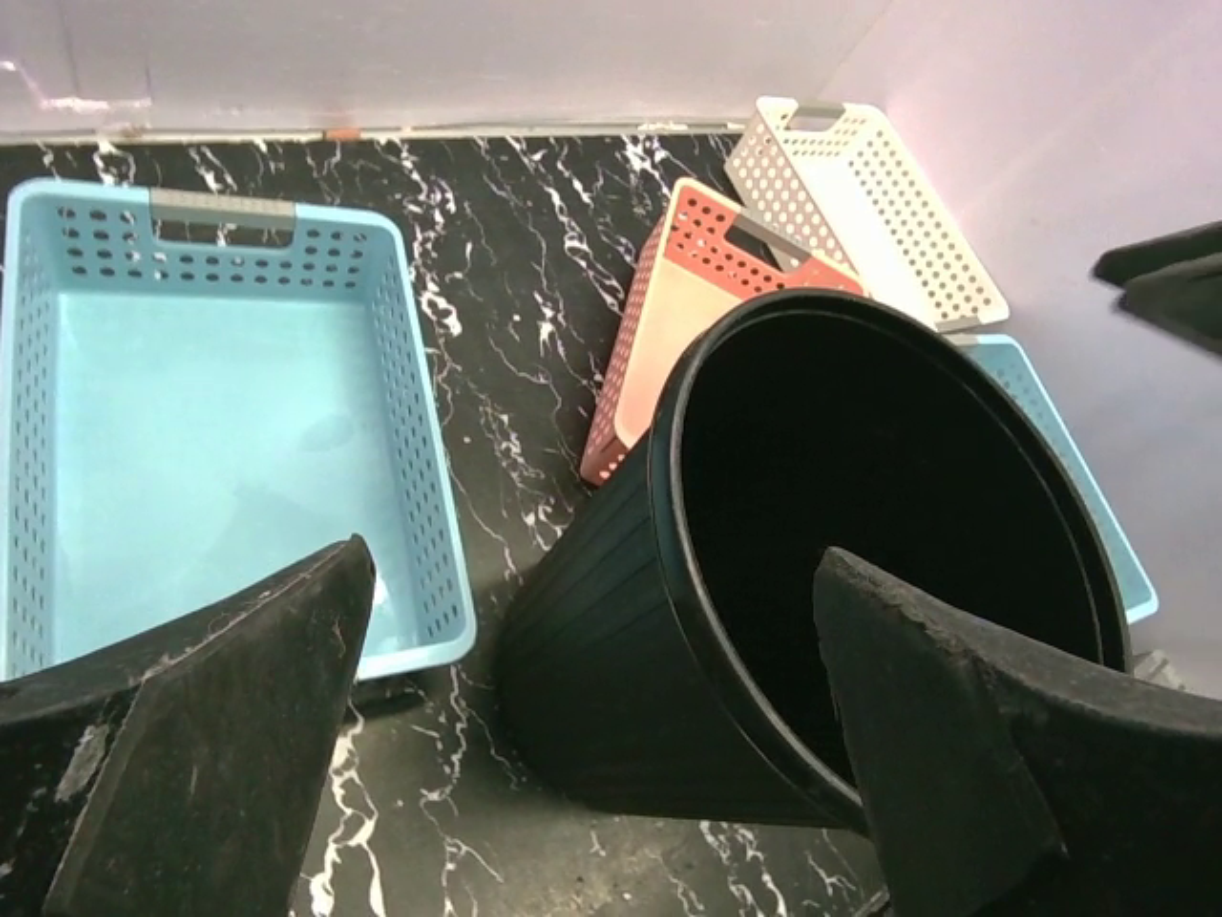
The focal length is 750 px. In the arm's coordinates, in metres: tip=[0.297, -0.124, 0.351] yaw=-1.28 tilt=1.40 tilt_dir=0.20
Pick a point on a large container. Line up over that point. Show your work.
Large container: at (659, 669)
Where the gripper would land: (330, 763)
Gap right in the picture ≈ 0.086 m
Gap up in the picture ≈ 0.015 m
Picture right, in the arm's axes = (cos(yaw), sin(yaw)) = (cos(-1.28), sin(-1.28)) = (0.287, -0.958)
Picture up, in the arm's axes = (-sin(yaw), cos(yaw)) = (0.958, 0.287)
Move = gap right · picture right + gap up · picture up = 0.086 · (0.287, -0.958) + 0.015 · (0.958, 0.287) = (0.039, -0.078) m
Goal = tip + move = (0.297, -0.124) + (0.039, -0.078) = (0.336, -0.202) m
Distance to move = √(0.039² + (-0.078)²) = 0.087 m
Already lined up (within 0.02 m)? 0.087 ≥ 0.02, so no
